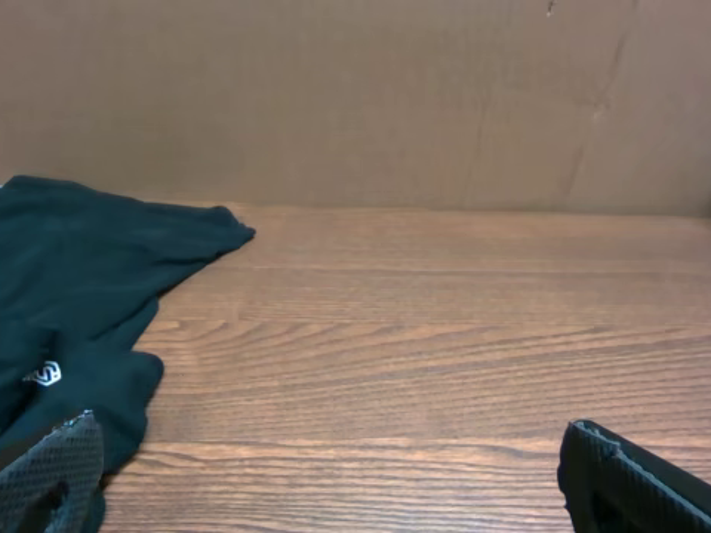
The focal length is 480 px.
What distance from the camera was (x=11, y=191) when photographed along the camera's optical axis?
1.660 ft

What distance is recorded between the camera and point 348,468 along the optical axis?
0.282m

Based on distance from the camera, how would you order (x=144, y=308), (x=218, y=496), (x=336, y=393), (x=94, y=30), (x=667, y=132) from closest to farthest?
(x=218, y=496) → (x=336, y=393) → (x=144, y=308) → (x=94, y=30) → (x=667, y=132)

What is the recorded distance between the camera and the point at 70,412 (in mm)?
267

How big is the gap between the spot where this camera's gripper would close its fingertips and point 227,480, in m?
0.204

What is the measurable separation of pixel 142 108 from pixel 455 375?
43.5cm

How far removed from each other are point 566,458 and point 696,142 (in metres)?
0.700

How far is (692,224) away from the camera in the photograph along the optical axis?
663mm

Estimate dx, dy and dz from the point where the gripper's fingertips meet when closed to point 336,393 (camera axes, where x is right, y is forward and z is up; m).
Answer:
(-0.008, 0.240, -0.054)

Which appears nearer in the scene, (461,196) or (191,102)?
(191,102)

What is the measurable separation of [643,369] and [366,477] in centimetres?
25.0

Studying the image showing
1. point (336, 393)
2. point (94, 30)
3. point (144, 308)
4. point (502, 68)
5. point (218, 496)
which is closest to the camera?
point (218, 496)

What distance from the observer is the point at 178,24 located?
18.92 inches

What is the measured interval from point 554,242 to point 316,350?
351 millimetres

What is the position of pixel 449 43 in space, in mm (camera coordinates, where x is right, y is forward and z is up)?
(101, 524, 241)

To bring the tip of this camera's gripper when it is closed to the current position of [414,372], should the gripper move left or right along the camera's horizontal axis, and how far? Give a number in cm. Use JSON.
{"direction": "right", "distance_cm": 4.8}

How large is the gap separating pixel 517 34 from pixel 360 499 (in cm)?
49.5

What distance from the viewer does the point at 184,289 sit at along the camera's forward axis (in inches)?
16.81

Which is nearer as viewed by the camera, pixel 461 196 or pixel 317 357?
pixel 317 357

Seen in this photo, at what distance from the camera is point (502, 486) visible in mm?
281

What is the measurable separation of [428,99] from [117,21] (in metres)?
0.339

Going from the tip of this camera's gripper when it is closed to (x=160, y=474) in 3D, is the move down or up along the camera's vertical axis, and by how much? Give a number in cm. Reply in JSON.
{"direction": "down", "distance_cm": 8.4}

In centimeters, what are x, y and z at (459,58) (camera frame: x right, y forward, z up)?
(11.5, 53.5, 22.9)

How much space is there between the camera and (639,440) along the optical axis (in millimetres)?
322

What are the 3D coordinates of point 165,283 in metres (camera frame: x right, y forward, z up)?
(-0.168, 0.417, -0.015)

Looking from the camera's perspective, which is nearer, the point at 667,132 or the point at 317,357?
the point at 317,357

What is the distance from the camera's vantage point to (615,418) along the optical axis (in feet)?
1.107
